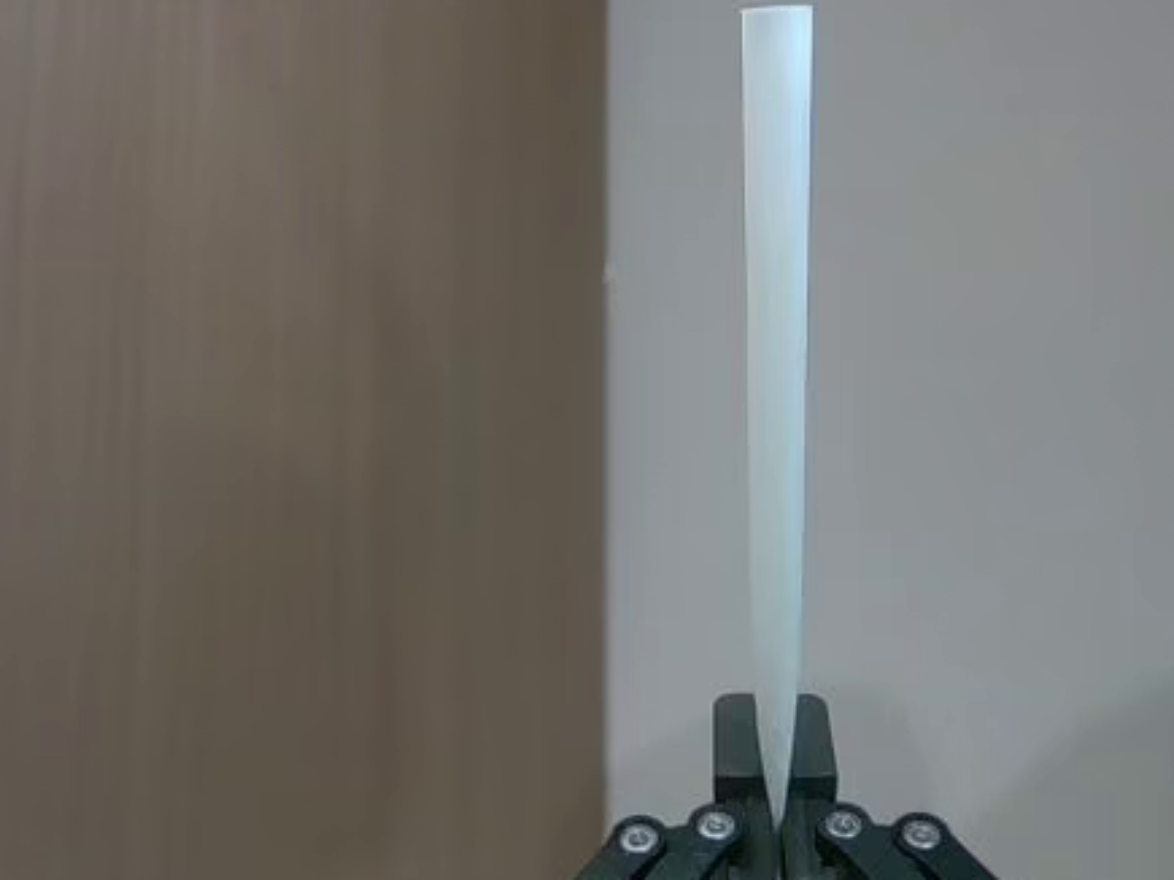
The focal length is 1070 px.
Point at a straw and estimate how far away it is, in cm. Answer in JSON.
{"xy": [781, 381], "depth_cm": 15.4}
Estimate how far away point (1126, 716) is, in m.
0.602
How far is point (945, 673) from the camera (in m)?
0.666
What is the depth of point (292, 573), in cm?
58.0
